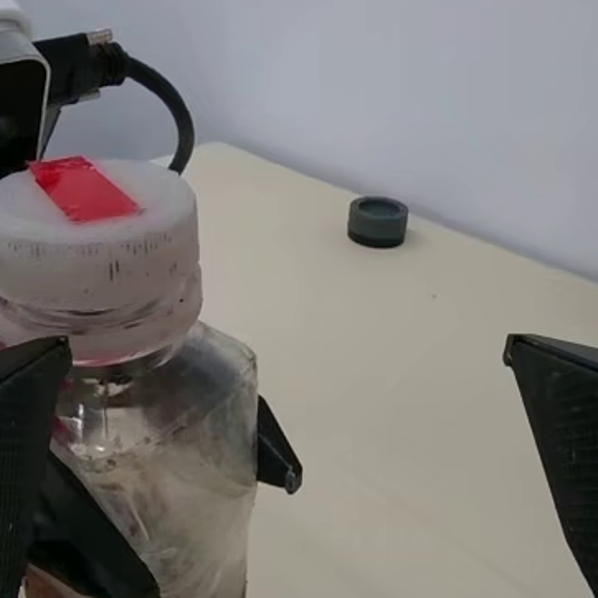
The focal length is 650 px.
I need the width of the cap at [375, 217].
about 6.2 centimeters
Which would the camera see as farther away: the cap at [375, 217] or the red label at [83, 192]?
the cap
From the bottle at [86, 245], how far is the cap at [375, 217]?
about 62.9 centimeters
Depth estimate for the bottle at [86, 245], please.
about 10.9 centimeters
